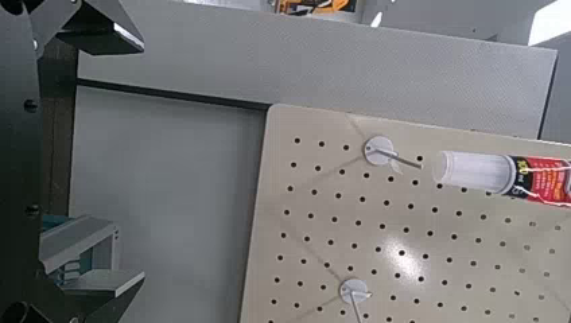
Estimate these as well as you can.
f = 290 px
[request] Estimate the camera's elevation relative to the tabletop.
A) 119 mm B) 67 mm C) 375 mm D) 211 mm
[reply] C
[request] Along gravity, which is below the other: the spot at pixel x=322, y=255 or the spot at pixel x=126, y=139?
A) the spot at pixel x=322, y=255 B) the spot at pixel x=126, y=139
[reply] B
